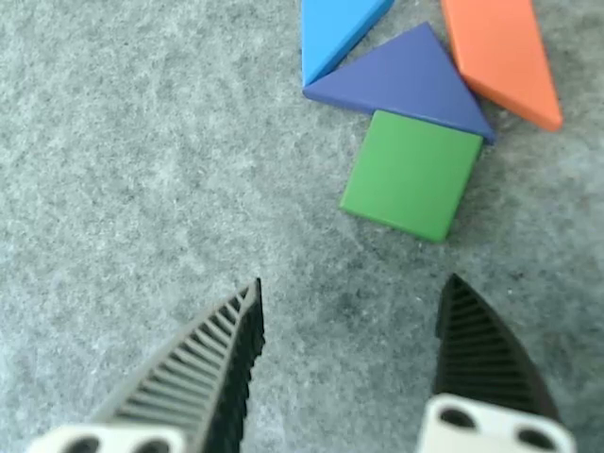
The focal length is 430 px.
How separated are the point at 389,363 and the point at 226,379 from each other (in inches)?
2.30

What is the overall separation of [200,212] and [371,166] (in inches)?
2.48

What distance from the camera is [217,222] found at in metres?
0.150

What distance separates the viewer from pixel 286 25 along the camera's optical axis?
0.159 metres

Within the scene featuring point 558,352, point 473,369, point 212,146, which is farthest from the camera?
point 212,146

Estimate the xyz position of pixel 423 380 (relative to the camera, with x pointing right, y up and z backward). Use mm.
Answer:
(38, -46, -124)

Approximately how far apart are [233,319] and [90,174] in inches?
3.78

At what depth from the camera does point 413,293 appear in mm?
128

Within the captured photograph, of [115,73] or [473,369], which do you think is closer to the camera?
[473,369]

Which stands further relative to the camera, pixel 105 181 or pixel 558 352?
pixel 105 181

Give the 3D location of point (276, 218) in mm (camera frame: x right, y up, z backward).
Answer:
(-5, 1, -145)

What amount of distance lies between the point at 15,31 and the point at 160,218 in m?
0.110

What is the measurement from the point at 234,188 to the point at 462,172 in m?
0.075

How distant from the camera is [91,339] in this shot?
154 mm

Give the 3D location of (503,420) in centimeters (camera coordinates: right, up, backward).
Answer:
(3.4, -3.2, -7.0)

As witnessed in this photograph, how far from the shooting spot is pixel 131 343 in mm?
151

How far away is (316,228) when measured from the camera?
0.461ft

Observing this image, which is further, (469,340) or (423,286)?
(423,286)

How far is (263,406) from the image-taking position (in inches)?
5.25

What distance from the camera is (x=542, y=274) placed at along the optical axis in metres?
0.122

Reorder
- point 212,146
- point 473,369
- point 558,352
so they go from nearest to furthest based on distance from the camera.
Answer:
point 473,369 → point 558,352 → point 212,146

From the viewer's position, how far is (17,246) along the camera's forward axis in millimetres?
165
